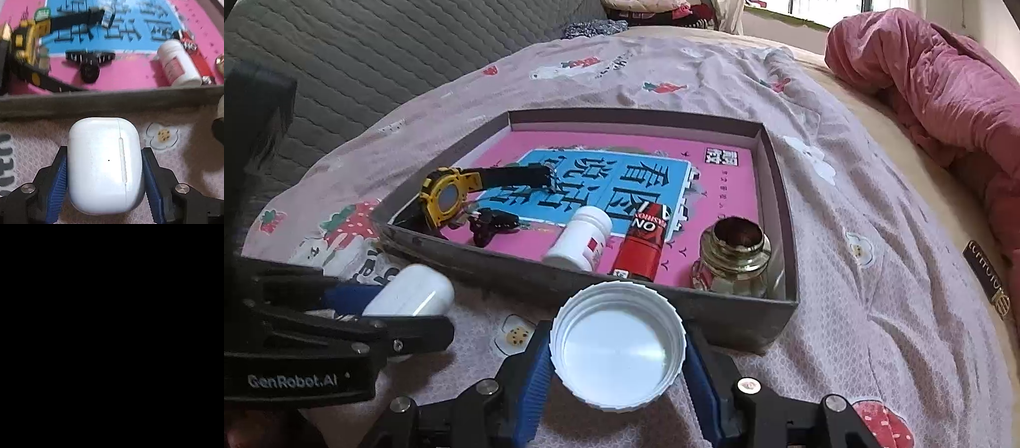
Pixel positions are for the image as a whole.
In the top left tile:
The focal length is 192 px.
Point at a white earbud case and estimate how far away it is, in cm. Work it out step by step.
Position in the image: (105, 162)
Edges: (67, 168), (142, 163)
Apparent span = √((142 − 67)² + (168 − 163)²) = 75 px
Actual span ≈ 4.2 cm
Distance = focal length × actual span / apparent span = 192 × 4.2 / 75 = 10.8 cm
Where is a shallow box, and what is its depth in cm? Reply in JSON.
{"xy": [80, 103], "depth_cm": 13.1}
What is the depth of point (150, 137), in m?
0.157
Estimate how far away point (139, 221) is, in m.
0.122
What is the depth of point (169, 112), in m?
0.168
